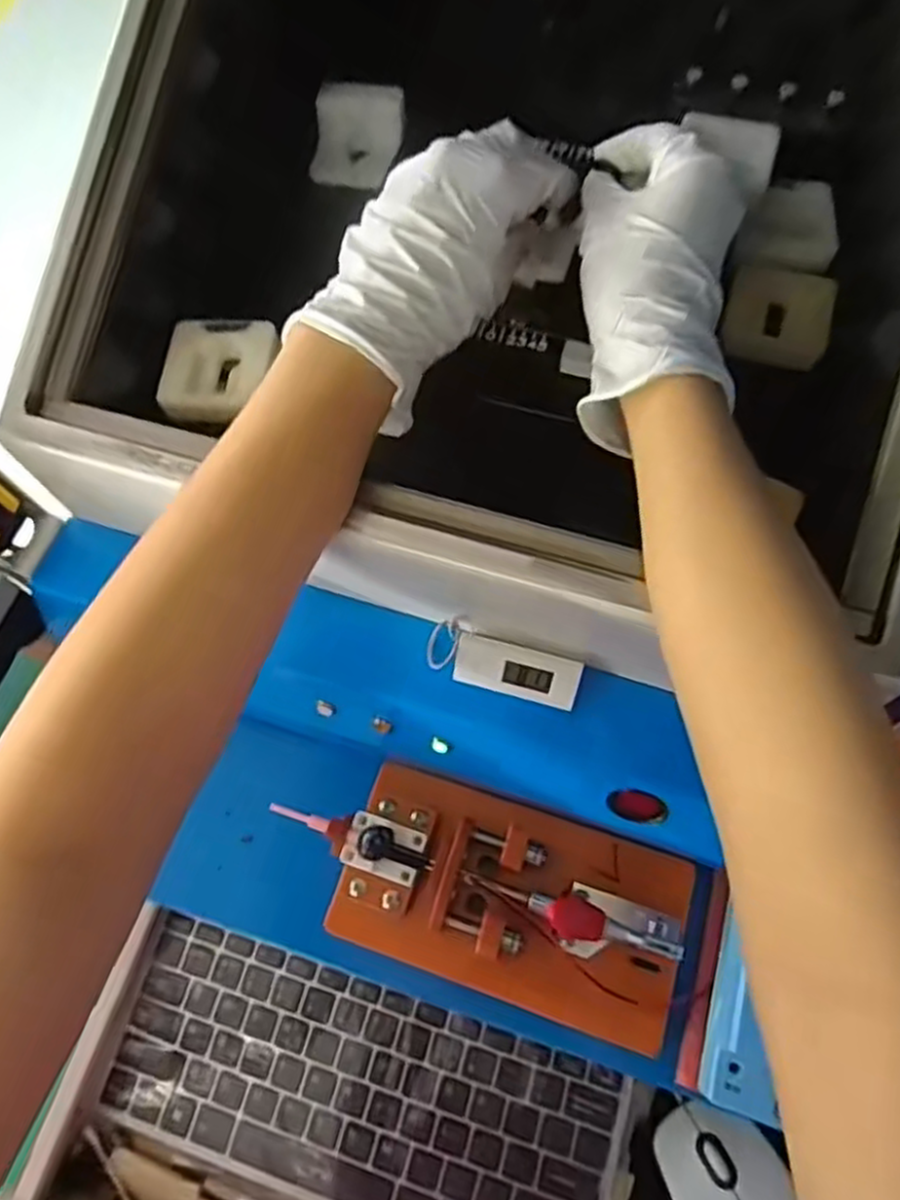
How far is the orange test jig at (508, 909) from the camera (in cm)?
36.2
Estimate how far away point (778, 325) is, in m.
0.36
